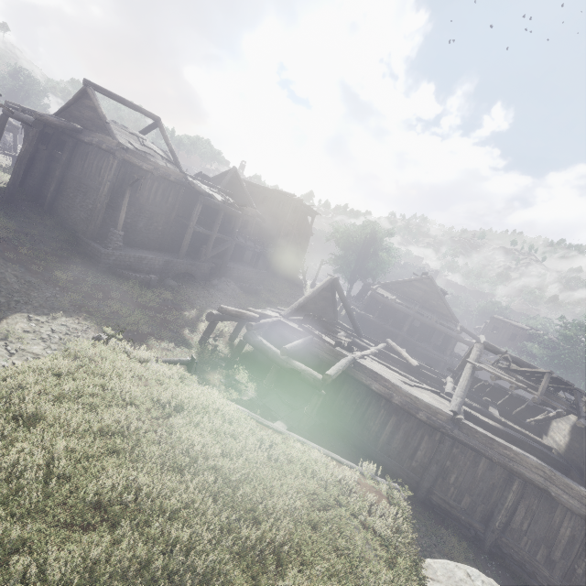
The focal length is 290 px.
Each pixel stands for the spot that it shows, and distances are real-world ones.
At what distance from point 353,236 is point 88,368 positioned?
39348 mm

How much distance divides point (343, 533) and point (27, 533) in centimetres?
409

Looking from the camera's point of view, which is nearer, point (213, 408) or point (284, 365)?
point (213, 408)

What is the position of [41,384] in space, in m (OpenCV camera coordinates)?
(-4.13, 1.50, 4.82)

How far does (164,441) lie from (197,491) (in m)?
1.04

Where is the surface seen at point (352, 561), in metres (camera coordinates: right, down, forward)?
(0.88, 3.99, 4.36)

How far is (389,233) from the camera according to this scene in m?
42.8

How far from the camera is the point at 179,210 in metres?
22.4

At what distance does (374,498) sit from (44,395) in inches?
247

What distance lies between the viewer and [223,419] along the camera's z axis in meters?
5.95

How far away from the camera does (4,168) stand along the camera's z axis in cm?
2933

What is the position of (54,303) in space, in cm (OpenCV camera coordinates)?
(-1024, 45, 1258)

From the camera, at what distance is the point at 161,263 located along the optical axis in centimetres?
1986

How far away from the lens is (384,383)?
13.0 meters

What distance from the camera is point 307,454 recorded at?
6328mm

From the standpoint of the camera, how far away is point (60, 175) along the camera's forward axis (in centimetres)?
1928

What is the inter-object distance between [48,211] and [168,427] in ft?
71.1

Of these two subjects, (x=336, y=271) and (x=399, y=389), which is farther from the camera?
(x=336, y=271)

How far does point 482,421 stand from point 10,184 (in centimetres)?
2862

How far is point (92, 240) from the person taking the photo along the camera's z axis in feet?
58.6

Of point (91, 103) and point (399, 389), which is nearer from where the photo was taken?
point (399, 389)

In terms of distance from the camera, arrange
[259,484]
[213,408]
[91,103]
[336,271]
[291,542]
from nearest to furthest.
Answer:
[291,542], [259,484], [213,408], [91,103], [336,271]

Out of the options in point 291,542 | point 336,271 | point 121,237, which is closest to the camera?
point 291,542
